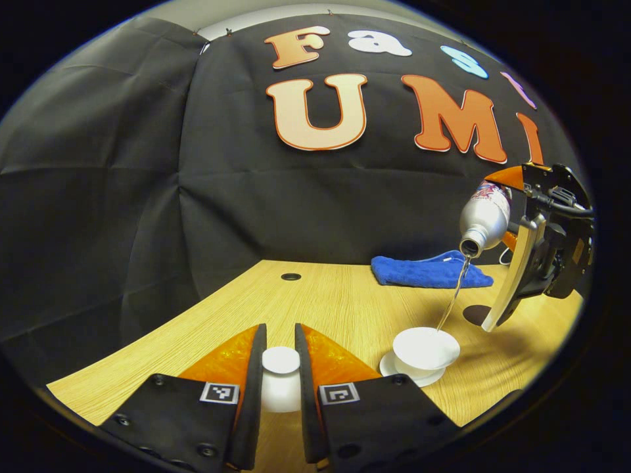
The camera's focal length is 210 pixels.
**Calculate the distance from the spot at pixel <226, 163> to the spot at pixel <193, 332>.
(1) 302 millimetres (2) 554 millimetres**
2

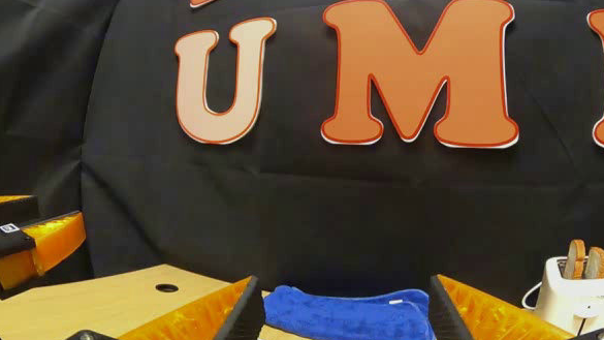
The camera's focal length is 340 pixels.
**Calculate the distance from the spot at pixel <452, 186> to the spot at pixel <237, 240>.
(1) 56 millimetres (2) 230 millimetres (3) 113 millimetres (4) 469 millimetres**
4

